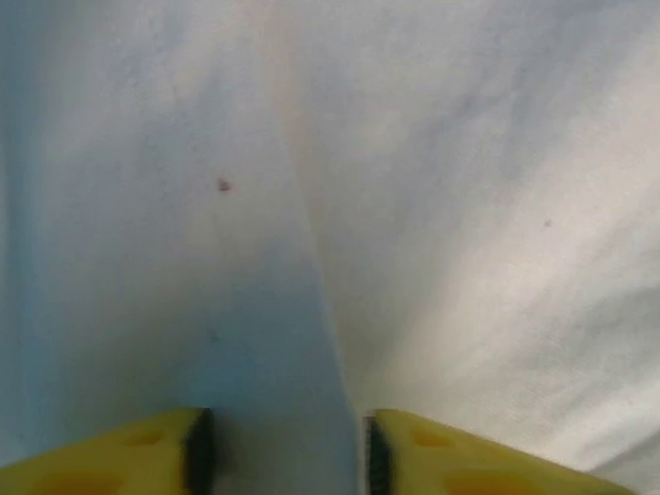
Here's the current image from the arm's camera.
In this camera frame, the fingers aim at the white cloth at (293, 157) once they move up.
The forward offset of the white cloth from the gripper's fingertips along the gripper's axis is 1 inch.
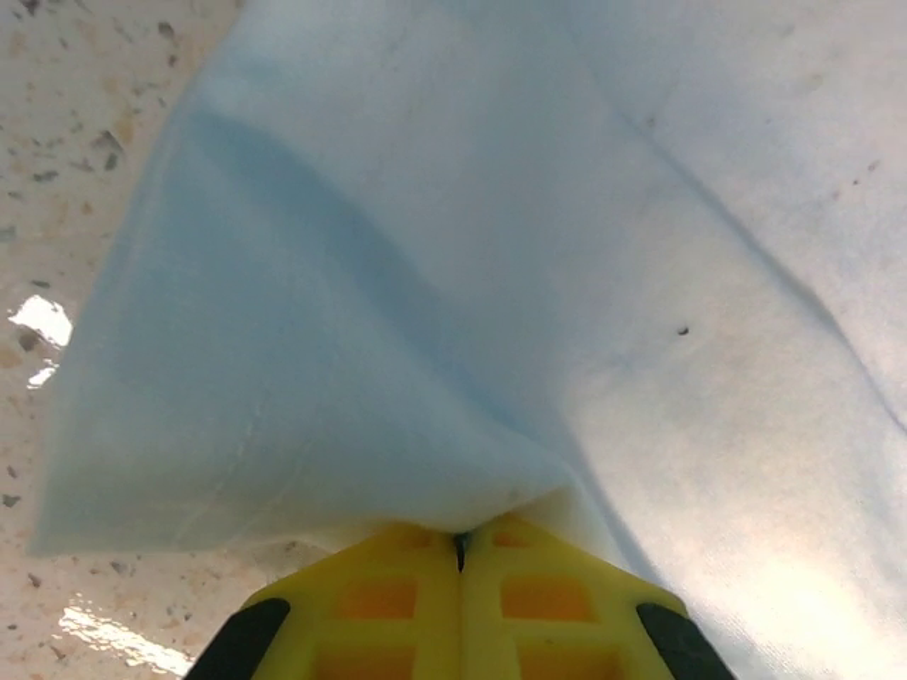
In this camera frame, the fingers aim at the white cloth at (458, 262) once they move up.
